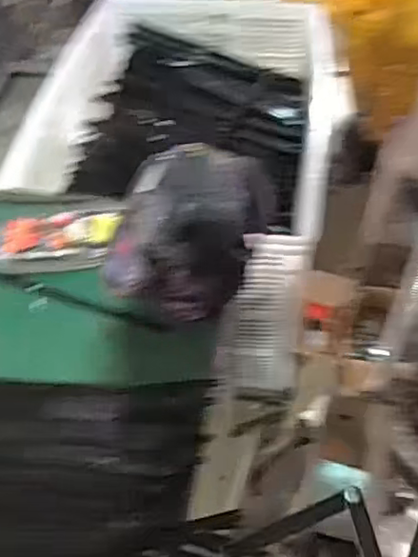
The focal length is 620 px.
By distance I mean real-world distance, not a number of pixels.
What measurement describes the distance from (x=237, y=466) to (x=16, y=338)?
2.155 feet

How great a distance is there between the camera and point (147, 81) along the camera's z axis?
1951 millimetres

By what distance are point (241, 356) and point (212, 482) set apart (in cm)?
28.7

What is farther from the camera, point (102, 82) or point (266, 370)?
point (102, 82)

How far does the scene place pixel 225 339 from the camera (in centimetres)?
135.8

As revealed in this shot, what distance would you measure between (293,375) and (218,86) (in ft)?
3.449

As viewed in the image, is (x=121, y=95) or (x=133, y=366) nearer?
(x=133, y=366)

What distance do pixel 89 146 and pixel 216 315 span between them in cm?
111.7

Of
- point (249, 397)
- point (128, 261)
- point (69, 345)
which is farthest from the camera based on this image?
point (249, 397)

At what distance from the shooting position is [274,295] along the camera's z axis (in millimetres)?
1370

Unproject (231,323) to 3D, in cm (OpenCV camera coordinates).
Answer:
(5.0, 9.8, 135.4)

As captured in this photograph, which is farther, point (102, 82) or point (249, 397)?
point (102, 82)

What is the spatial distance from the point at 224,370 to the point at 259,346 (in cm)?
9.6

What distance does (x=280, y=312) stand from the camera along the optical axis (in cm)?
137.0

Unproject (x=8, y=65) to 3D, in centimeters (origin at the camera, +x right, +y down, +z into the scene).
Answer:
(-82.1, -87.1, 252.1)

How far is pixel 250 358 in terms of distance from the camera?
1394 millimetres

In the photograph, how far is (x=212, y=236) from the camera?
875mm

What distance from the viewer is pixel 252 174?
1726 millimetres

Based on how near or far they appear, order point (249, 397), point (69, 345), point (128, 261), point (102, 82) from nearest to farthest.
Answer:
point (128, 261) → point (69, 345) → point (249, 397) → point (102, 82)

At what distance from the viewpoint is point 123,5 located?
2.006 m

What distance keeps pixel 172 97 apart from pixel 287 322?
0.952 m

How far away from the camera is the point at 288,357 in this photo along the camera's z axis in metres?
1.381

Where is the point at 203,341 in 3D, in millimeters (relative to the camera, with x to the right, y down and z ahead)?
(-9, 95, 931)
